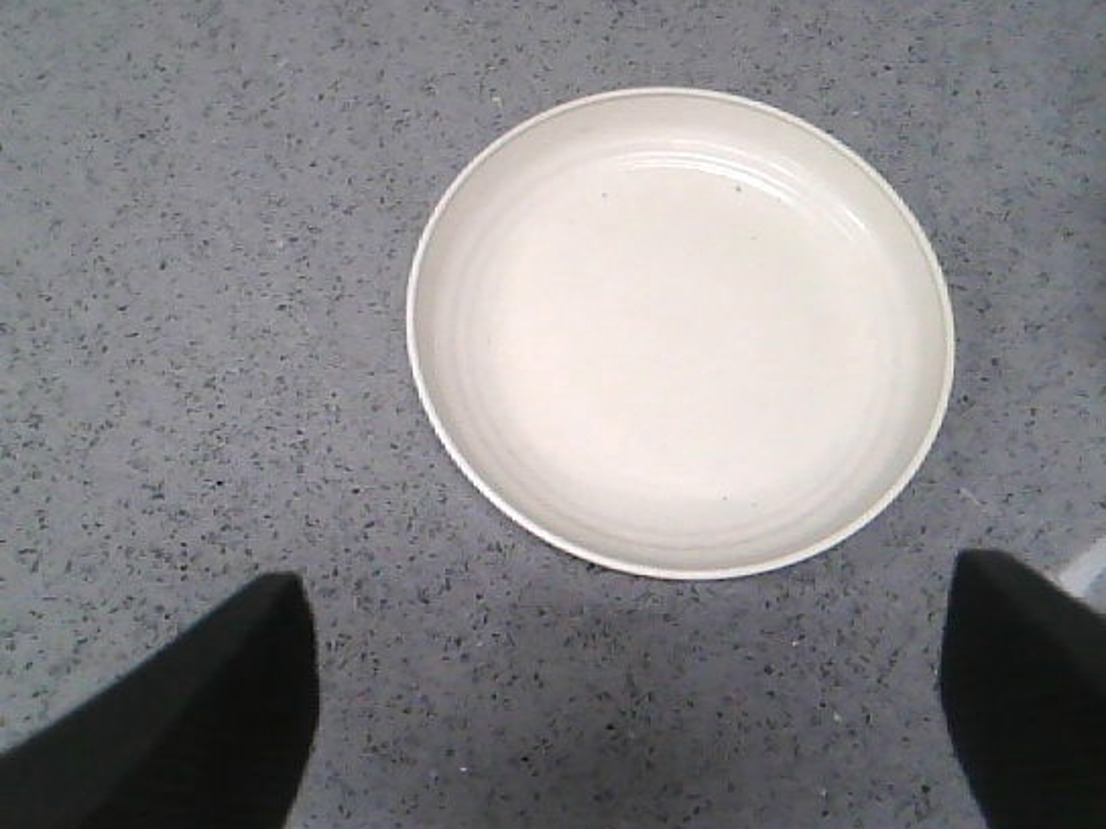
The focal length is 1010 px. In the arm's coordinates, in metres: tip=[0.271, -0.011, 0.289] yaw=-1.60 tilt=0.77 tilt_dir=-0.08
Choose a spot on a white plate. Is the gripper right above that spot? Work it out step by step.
White plate: at (680, 317)
Where the gripper would land: (575, 729)
Error right in the image: about 0.036 m
Error up in the image: about 0.146 m
Image right, in the arm's axes = (cos(yaw), sin(yaw)) = (cos(-1.60), sin(-1.60)) = (-0.029, -1.000)
Image up, in the arm's axes = (-sin(yaw), cos(yaw)) = (1.000, -0.029)
Move = error right * image right + error up * image up = 0.036 * (-0.029, -1.000) + 0.146 * (1.000, -0.029) = (0.145, -0.040) m
Goal = tip + move = (0.271, -0.011) + (0.145, -0.040) = (0.416, -0.051) m
Distance to move = sqrt(0.145^2 + (-0.040)^2) = 0.150 m
Lined up (within 0.02 m)? 0.150 >= 0.02, so no
